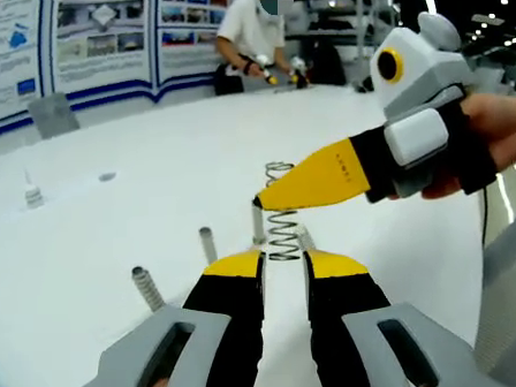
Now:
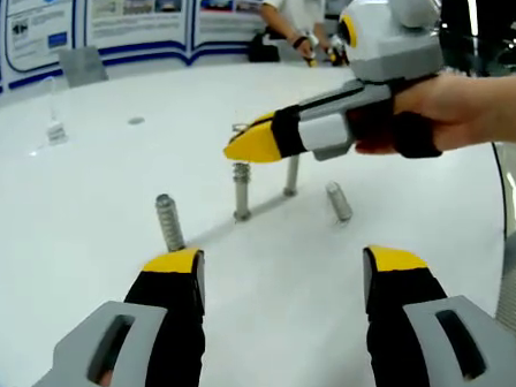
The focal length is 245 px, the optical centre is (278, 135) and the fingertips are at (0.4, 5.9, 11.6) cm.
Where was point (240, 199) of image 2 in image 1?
[208, 259]
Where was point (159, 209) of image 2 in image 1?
[136, 280]
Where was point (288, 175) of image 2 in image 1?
[254, 225]
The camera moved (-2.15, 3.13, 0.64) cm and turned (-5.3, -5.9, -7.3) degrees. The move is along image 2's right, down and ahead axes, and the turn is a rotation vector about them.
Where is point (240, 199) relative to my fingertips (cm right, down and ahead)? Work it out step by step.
In image 1: (208, 259)
Lens distortion: too large to triangulate
Estimated depth ≈ 21.7 cm
Right of the camera ≈ -3.5 cm
Down from the camera ≈ 5.9 cm
Offset = (right, down, depth) - fingertips = (-3.5, 5.9, 21.7) - (0.4, 5.9, 11.6) = (-3.9, 0.0, 10.1) cm
Between the fingers? no
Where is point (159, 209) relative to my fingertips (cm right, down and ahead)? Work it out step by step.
In image 1: (136, 280)
Lens distortion: too large to triangulate
Estimated depth ≈ 15.5 cm
Right of the camera ≈ -8.6 cm
Down from the camera ≈ 5.2 cm
Offset = (right, down, depth) - fingertips = (-8.6, 5.2, 15.5) - (0.4, 5.9, 11.6) = (-9.0, -0.7, 3.9) cm
Between the fingers? no
